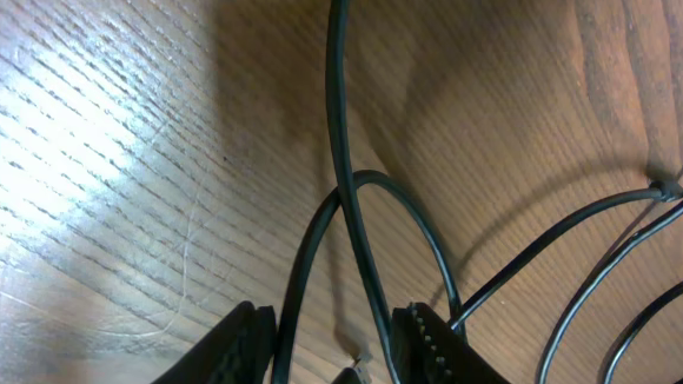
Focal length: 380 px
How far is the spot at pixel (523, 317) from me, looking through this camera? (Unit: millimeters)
roughly 209 mm
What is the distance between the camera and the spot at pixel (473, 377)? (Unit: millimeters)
roughly 61 mm
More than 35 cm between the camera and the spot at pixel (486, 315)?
no
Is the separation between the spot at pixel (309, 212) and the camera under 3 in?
no
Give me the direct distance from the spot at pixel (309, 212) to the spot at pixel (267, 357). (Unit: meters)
roughly 0.055 m
